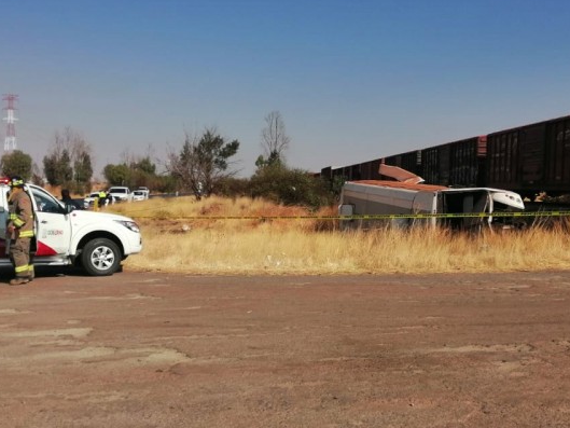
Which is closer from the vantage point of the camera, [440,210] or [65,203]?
[65,203]

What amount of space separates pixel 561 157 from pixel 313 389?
21810mm

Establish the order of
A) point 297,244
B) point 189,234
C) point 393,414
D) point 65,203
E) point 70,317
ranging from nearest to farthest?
point 393,414
point 70,317
point 65,203
point 297,244
point 189,234

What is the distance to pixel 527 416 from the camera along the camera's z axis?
4.58 m

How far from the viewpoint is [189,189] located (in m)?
46.6

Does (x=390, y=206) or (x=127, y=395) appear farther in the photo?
(x=390, y=206)

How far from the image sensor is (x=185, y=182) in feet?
148

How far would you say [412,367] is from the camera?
229 inches

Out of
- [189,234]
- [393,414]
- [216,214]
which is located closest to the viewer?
[393,414]

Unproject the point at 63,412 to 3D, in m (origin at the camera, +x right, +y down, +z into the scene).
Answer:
(-1.54, 1.38, 4.60)

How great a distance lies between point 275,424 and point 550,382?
7.65ft

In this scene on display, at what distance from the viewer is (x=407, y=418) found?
4.54 m

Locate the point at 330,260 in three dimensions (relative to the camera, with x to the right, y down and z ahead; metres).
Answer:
(0.91, 0.94, 13.77)

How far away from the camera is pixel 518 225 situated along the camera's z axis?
16.3 metres

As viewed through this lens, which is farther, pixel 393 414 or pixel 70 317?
pixel 70 317

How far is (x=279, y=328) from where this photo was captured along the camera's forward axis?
741 centimetres

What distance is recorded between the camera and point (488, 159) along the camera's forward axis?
30.6 metres

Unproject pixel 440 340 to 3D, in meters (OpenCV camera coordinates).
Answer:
(1.55, 1.26, 6.83)

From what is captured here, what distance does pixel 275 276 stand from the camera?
1240cm

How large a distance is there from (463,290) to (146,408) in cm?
672

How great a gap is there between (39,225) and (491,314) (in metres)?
7.62

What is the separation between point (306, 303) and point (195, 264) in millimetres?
5023

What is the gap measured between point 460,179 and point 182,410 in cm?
3113
